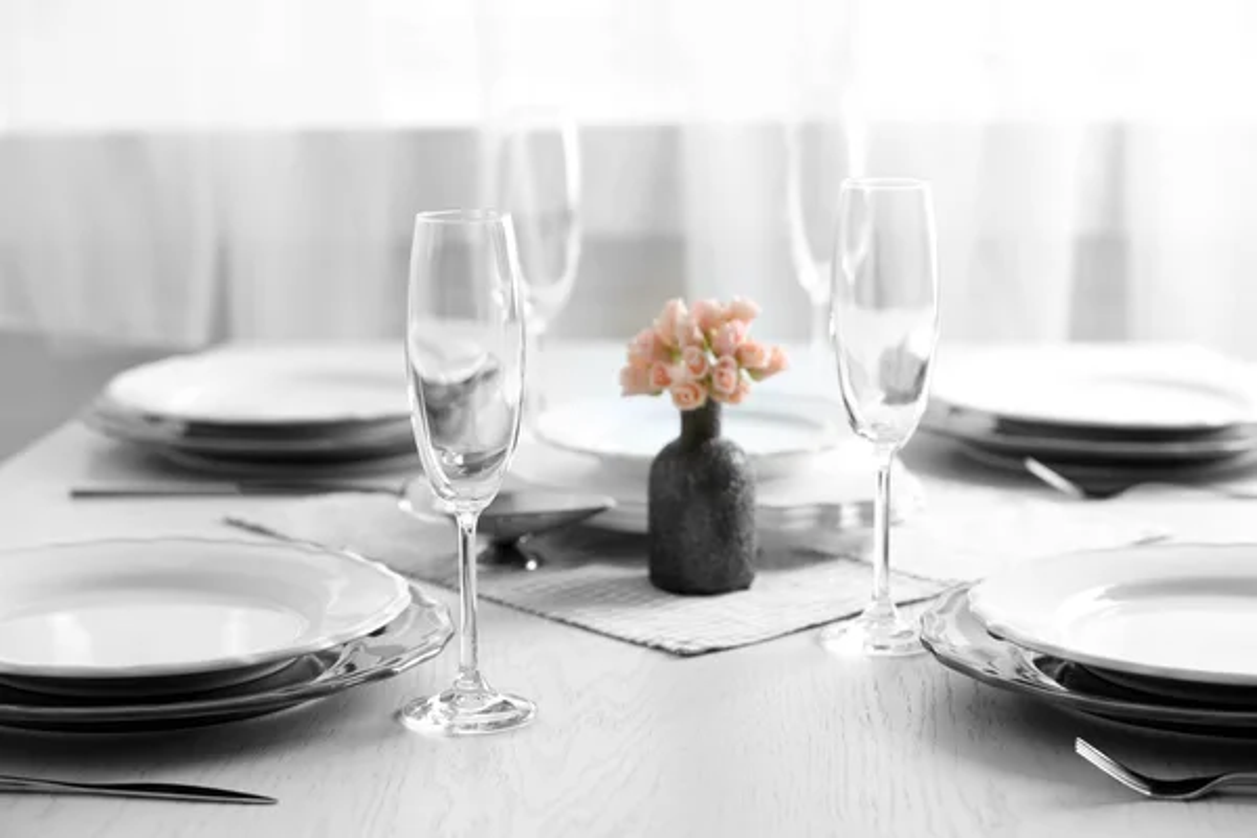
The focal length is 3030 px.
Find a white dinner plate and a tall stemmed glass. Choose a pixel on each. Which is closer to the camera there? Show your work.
White dinner plate: pixel (256, 438), depth ≈ 198.6 cm
Tall stemmed glass: pixel (468, 420), depth ≈ 142.2 cm
Depths: 142.2 < 198.6
Answer: tall stemmed glass
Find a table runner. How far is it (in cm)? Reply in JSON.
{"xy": [625, 589], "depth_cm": 165.7}
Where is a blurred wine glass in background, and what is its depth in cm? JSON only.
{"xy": [539, 221], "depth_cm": 187.2}
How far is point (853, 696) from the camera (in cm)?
148.5
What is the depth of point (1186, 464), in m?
1.934
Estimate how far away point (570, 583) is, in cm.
167.1
